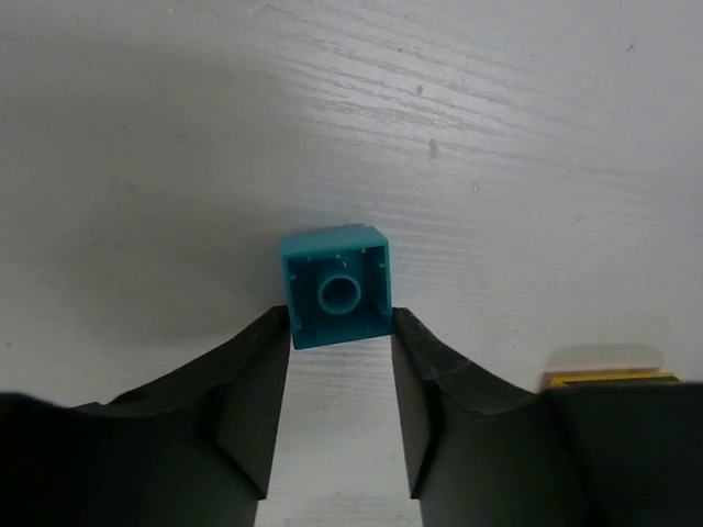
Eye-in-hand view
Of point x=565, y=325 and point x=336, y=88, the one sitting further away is point x=565, y=325.
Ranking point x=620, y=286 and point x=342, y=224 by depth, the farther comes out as point x=620, y=286.
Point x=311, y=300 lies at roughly 14 cm from the camera.
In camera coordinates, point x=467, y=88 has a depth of 14 cm.
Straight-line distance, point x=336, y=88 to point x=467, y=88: 4 cm.
